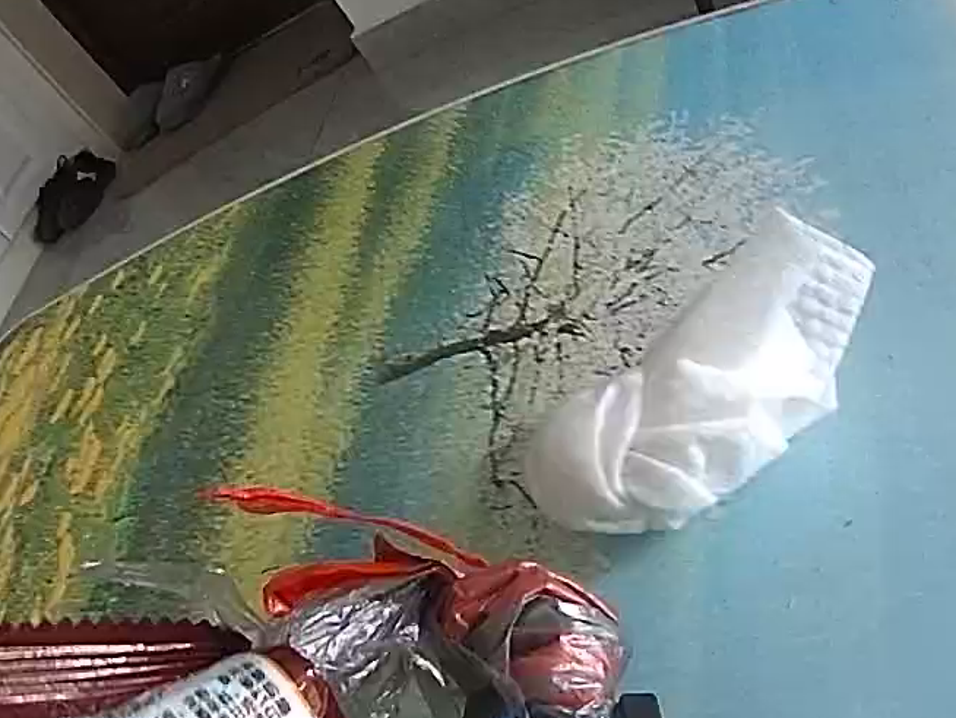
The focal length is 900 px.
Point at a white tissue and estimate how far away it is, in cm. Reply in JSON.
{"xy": [657, 443], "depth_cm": 15.3}
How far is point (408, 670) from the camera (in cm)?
13.2
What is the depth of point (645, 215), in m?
0.226
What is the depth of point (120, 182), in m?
2.029
